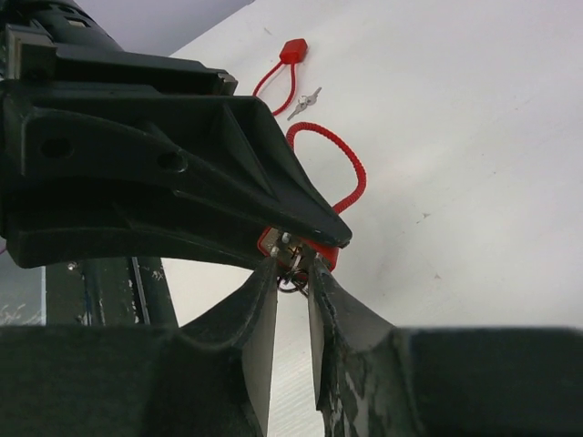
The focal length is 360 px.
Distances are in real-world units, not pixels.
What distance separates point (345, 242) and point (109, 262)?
15.31 inches

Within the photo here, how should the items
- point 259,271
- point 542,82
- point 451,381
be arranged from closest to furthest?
point 451,381
point 259,271
point 542,82

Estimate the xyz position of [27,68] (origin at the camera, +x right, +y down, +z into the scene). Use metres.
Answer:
(-0.076, -0.044, 0.100)

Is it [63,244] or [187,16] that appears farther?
[187,16]

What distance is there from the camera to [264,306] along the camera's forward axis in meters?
0.095

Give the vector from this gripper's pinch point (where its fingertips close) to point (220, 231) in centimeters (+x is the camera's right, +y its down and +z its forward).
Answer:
(-3.1, -1.5, 0.5)

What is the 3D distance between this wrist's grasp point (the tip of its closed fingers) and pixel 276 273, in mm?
20

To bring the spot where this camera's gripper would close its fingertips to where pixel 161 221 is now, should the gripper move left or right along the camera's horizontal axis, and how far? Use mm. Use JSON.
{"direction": "left", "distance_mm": 53}

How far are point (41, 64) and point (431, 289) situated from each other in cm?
29.0

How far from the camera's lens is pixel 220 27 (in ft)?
2.145

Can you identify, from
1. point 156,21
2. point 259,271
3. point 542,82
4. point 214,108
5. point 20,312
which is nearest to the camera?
point 259,271

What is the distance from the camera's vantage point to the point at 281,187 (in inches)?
5.94

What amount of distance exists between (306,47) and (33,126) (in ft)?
1.609

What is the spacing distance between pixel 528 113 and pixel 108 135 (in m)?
0.383

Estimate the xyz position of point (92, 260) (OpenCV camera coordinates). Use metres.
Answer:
(-0.259, 0.049, 0.454)

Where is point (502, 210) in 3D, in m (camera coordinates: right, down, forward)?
(0.182, -0.010, 0.309)

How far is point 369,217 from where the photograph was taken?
1.154 ft

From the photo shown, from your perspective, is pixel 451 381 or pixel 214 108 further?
pixel 214 108

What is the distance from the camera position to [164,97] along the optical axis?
125 mm

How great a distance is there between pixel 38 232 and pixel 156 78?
2.76 inches

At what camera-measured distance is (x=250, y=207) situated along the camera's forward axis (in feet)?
0.447

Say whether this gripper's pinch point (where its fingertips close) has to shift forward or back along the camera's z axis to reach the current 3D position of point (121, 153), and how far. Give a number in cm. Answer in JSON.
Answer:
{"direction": "back", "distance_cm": 3.8}

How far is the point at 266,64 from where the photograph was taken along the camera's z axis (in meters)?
0.543

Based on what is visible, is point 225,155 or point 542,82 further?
point 542,82

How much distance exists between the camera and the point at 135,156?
0.375 feet

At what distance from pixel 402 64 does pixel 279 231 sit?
38.1 cm

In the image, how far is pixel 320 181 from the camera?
395 millimetres
